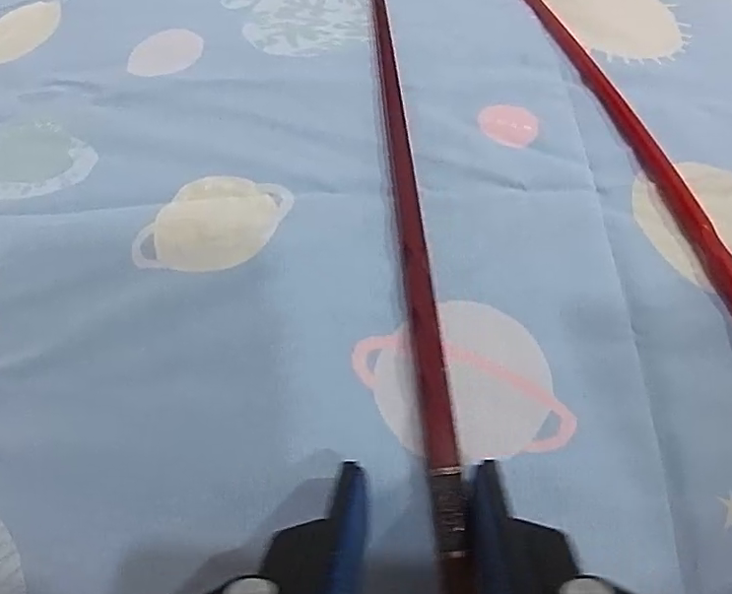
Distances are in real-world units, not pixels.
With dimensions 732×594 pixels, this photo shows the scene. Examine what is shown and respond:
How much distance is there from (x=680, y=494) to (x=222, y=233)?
0.134 meters

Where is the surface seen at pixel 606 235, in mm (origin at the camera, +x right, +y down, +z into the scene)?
(67, -17, 159)

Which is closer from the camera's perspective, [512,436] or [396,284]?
[512,436]

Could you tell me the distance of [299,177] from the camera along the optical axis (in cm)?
17.1

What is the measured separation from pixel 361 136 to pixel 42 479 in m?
0.130

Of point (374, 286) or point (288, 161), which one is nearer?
point (374, 286)

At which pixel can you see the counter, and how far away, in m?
[99,312], 0.150 m

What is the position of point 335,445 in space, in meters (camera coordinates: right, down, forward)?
(-0.007, 0.033, 0.132)

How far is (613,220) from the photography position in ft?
0.531

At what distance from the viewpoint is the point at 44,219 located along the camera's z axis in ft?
0.547

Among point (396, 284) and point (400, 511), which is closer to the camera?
point (400, 511)

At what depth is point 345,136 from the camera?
0.179m

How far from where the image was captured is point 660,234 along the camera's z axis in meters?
0.159

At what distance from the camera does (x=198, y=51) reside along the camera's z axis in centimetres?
20.4

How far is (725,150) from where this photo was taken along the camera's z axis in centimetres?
17.7

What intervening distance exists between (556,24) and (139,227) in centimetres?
16.5

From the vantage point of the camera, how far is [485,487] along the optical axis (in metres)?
0.109

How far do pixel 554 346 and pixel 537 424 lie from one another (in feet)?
0.069
